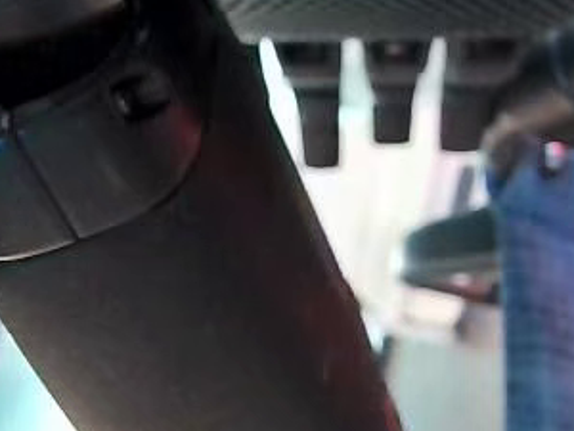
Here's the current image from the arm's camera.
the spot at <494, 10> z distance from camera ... 7.3 cm.
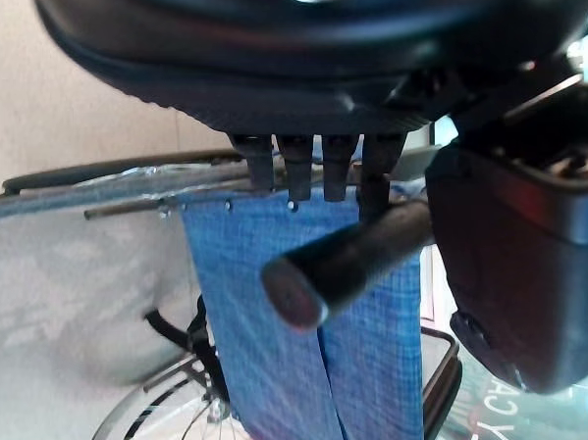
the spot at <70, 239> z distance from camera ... 69.1 cm.
